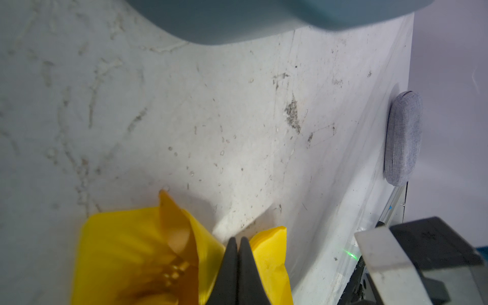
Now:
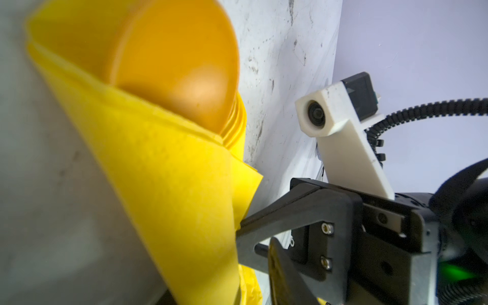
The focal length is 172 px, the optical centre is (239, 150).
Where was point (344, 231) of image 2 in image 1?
out of view
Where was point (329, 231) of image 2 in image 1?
out of view
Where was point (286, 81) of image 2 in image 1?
[302, 182]
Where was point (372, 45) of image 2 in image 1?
out of view
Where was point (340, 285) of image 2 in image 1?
out of view
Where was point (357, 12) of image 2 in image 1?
out of view
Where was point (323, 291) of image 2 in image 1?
out of view
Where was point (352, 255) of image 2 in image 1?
out of view
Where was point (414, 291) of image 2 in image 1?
out of view
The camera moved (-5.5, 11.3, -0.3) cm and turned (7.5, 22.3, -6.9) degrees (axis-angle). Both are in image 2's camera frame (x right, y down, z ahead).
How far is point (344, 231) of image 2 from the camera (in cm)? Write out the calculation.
In image 1: out of view, so can't triangulate
Estimated depth ≈ 10.9 cm
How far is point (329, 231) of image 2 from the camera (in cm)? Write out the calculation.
In image 1: out of view, so can't triangulate
Estimated depth ≈ 11.0 cm
